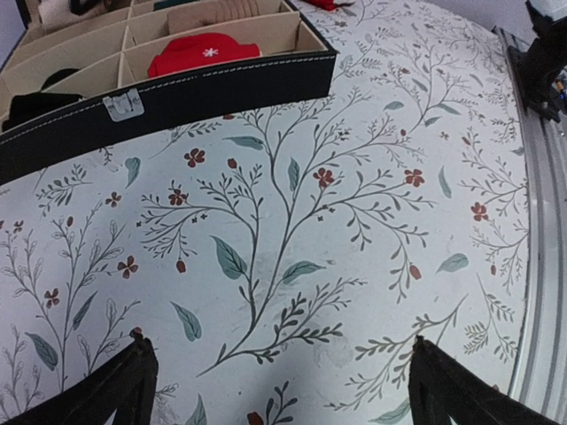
Query: how much left or right till im lined up with the box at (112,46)
In cm, please.
Result: left 17.2 cm
Query: depth from camera for the box
In cm, please.
Result: 24.5 cm
